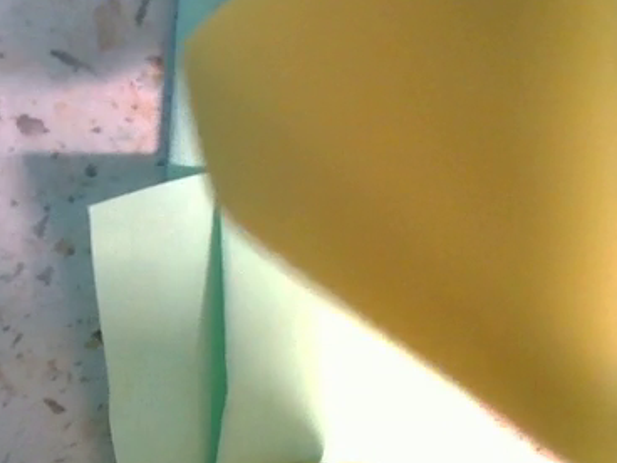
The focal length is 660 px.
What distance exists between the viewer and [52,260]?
2.69 inches

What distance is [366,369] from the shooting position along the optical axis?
0.306 feet

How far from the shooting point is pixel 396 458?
0.10m

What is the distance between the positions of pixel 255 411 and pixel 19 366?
2.9cm

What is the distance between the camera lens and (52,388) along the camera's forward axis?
70 mm

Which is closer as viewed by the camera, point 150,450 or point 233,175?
point 233,175

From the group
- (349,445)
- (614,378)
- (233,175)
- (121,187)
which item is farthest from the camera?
(349,445)

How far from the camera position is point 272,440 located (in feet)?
0.28

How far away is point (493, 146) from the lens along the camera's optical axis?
31 millimetres

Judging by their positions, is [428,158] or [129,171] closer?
[428,158]

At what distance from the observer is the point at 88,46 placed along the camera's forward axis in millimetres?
68

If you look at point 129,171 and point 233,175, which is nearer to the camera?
point 233,175

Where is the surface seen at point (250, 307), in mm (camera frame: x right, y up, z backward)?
(-7, -9, -80)

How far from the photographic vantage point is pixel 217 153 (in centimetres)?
5.2

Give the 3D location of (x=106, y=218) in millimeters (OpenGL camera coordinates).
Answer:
(-21, 1, -69)

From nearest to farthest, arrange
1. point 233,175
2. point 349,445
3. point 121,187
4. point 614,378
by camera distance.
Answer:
point 614,378 → point 233,175 → point 121,187 → point 349,445

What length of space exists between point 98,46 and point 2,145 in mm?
14

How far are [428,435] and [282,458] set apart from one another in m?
0.03

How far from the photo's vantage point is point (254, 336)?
0.08m

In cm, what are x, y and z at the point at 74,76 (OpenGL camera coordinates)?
(-2.4, 1.6, -6.7)

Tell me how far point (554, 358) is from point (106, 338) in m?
0.05
